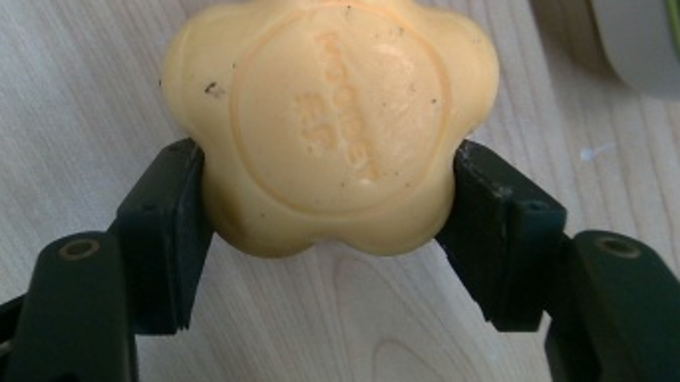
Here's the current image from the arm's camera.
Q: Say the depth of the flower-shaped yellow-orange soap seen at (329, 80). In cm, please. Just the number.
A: 6.4
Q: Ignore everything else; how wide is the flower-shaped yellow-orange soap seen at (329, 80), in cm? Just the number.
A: 5.3
